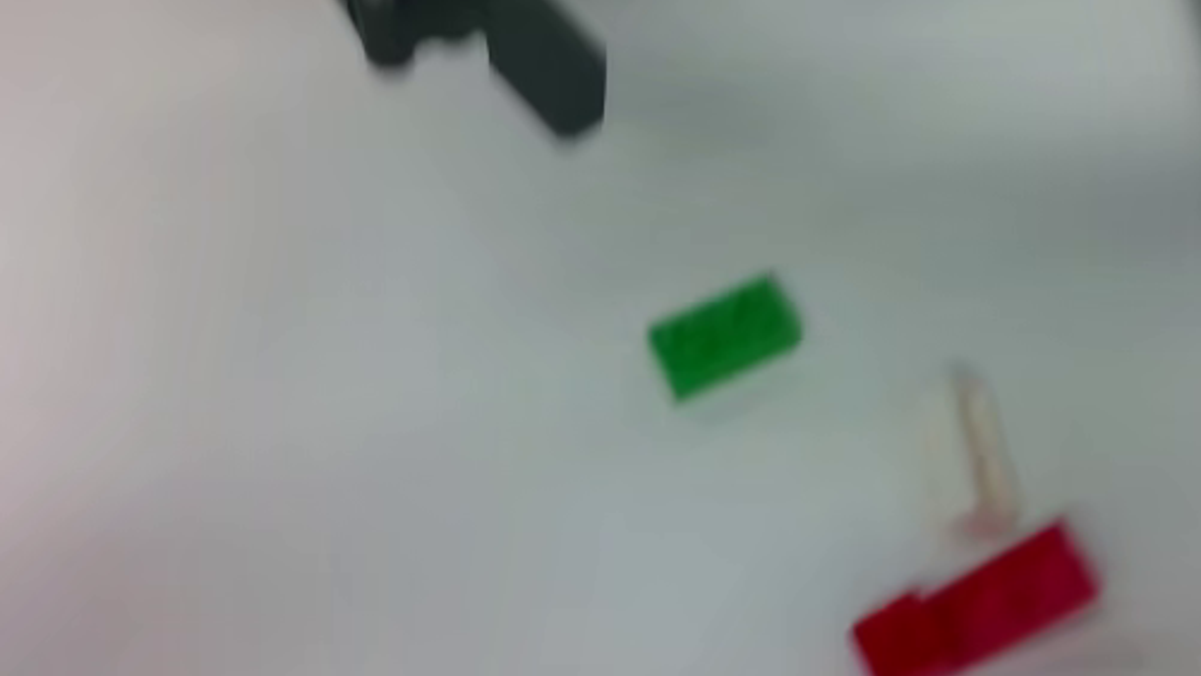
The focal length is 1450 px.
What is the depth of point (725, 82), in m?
0.360
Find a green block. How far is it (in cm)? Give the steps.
Pixel: (749, 327)
Endpoints: (662, 365), (793, 305)
Size in pixels = √((793 − 662)² + (365 − 305)²) = 144 px
Real size ≈ 3.2 cm
Depth = focal length × real size / size in pixels = 1450 × 3.2 / 144 = 32.2 cm
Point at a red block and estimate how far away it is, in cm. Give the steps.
Pixel: (919, 641)
Endpoints: (865, 665), (1085, 559)
Size in pixels = √((1085 − 865)² + (665 − 559)²) = 244 px
Real size ≈ 4.9 cm
Depth = focal length × real size / size in pixels = 1450 × 4.9 / 244 = 29.1 cm
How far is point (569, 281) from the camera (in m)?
0.336
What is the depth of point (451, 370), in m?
0.326
